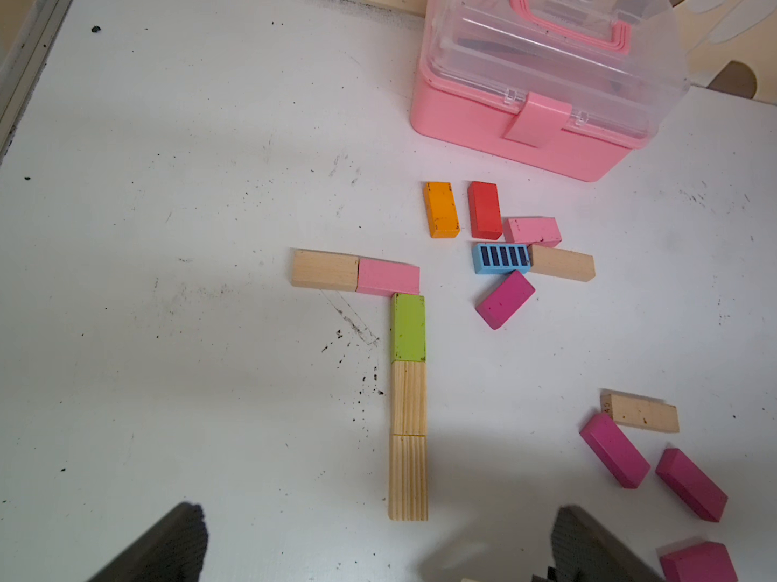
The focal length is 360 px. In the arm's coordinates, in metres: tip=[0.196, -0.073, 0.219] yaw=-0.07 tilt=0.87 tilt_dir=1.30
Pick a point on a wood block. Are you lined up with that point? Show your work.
Wood block: pixel (324, 270)
Spot straight below the gripper: (323, 487)
Error right in the picture ≈ -0.008 m
Error up in the picture ≈ 0.171 m
Picture right, in the arm's axes = (cos(yaw), sin(yaw)) = (cos(-0.07), sin(-0.07)) = (0.998, -0.070)
Picture up, in the arm's axes = (-sin(yaw), cos(yaw)) = (0.070, 0.998)
Move = error right * picture right + error up * picture up = -0.008 * (0.998, -0.070) + 0.171 * (0.070, 0.998) = (0.004, 0.171) m
New position = tip + move = (0.196, -0.073) + (0.004, 0.171) = (0.200, 0.098) m
Length of the move = sqrt(0.004^2 + 0.171^2) = 0.171 m
Lined up (within 0.02 m)? 0.171 >= 0.02, so no
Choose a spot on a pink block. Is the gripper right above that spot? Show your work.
Pink block: pixel (389, 278)
Spot straight below the gripper: (323, 487)
Error right in the picture ≈ 0.052 m
Error up in the picture ≈ 0.168 m
Picture right, in the arm's axes = (cos(yaw), sin(yaw)) = (cos(-0.07), sin(-0.07)) = (0.998, -0.070)
Picture up, in the arm's axes = (-sin(yaw), cos(yaw)) = (0.070, 0.998)
Move = error right * picture right + error up * picture up = 0.052 * (0.998, -0.070) + 0.168 * (0.070, 0.998) = (0.064, 0.164) m
New position = tip + move = (0.196, -0.073) + (0.064, 0.164) = (0.260, 0.091) m
Length of the move = sqrt(0.064^2 + 0.164^2) = 0.176 m
Lined up (within 0.02 m)? 0.176 >= 0.02, so no
